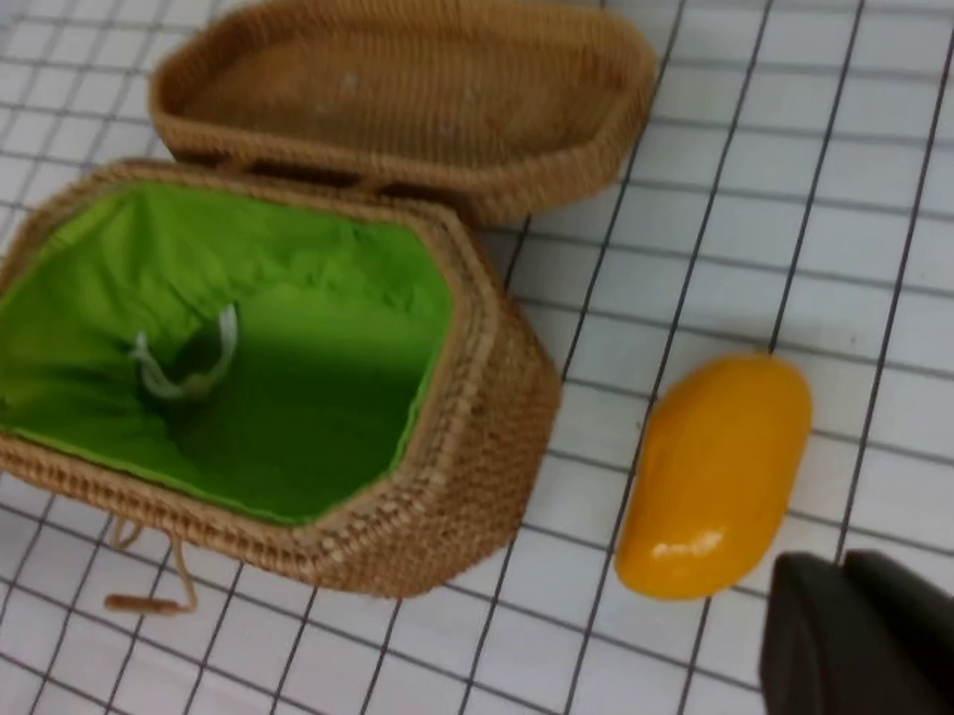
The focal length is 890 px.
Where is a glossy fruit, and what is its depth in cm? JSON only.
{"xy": [723, 446], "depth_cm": 38.0}
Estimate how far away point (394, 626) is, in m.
0.453
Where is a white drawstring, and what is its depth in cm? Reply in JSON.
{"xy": [197, 386], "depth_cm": 51.2}
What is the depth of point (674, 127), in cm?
49.0
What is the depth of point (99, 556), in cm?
51.5
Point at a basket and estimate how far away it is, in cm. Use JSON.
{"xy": [495, 110], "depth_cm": 50.2}
